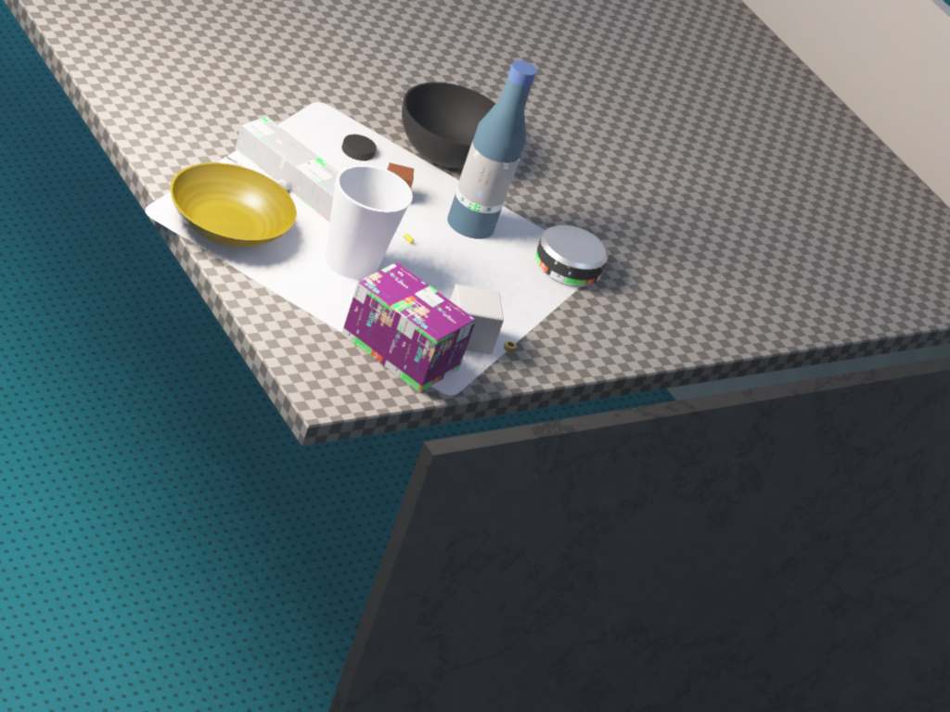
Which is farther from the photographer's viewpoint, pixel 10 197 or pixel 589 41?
pixel 10 197

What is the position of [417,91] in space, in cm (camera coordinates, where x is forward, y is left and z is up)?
(308.6, 7.4, 33.6)

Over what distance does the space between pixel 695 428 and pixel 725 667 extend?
0.483 meters

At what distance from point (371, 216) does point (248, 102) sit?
38.1 cm

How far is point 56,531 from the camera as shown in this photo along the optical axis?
3.280m

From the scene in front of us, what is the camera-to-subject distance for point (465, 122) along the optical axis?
3.123m

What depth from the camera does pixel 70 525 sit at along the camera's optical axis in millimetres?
3298

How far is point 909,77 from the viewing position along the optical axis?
338.4 centimetres

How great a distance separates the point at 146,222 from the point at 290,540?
0.729 m

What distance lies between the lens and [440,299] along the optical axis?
106.68 inches

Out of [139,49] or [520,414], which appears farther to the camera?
[520,414]

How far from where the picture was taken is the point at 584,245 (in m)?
2.953

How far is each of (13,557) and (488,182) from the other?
0.845 metres

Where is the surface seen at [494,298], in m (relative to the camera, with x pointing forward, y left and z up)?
(2.781, -0.022, 0.066)

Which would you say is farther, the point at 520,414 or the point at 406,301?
the point at 520,414

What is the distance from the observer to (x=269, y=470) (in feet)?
11.484

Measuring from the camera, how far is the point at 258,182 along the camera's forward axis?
2874 mm
